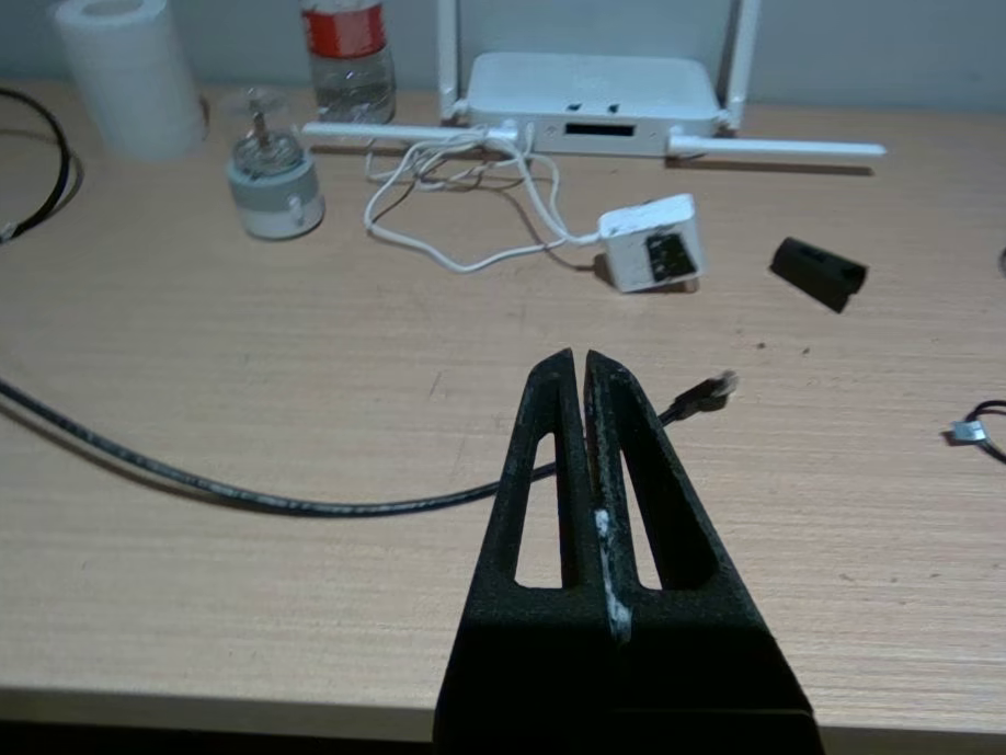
How much distance separates the camera from the white router at (602, 105) in millimeters? Roughly is fine.
Answer:
562 mm or so.
Tell me how wide the white adapter at (651, 239) is. (in millimeters) Roughly is fine.
Answer:
Something like 57 mm.
i need the depth for the white adapter at (651, 239)
(in millimeters) Roughly is fine.
Answer:
It's roughly 432 mm from the lens.
